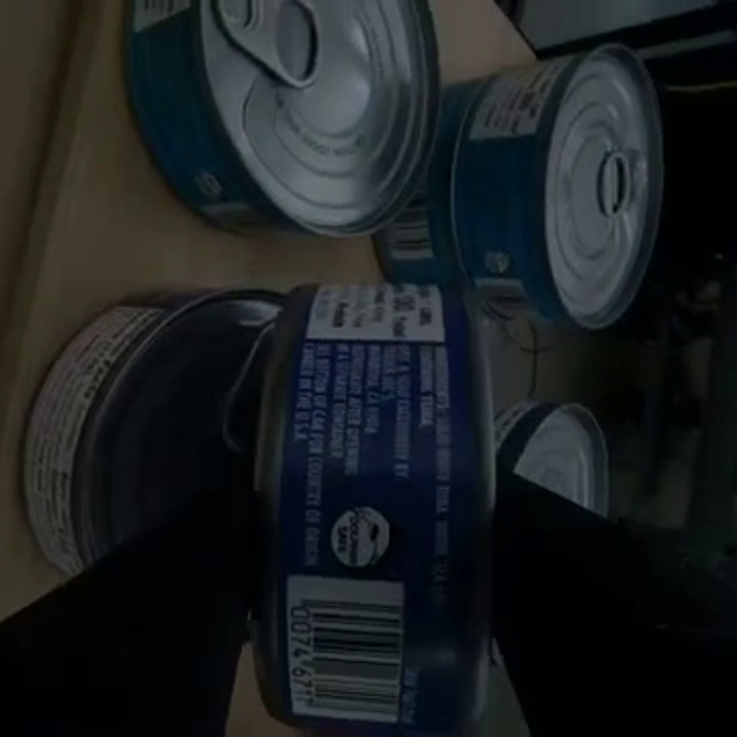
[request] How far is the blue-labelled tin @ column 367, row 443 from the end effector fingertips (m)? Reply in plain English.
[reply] That's about 0.023 m.
